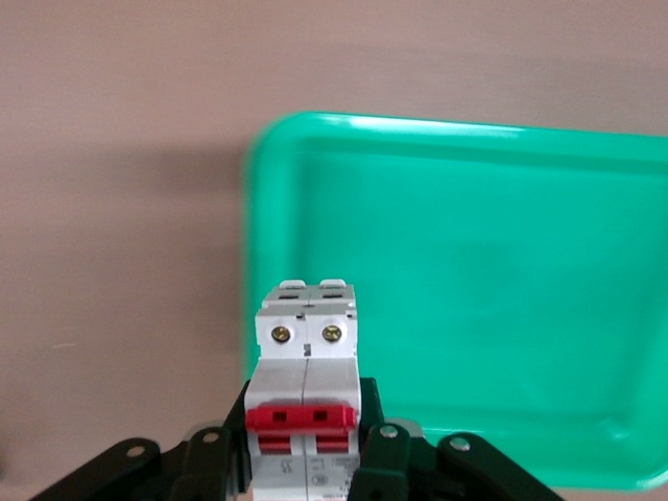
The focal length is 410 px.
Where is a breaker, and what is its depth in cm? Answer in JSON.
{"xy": [303, 402], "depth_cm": 12.4}
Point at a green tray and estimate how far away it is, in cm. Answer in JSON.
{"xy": [502, 251], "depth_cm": 28.2}
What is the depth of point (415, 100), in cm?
25.2
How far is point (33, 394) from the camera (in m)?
0.318
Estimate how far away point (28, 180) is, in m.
0.267
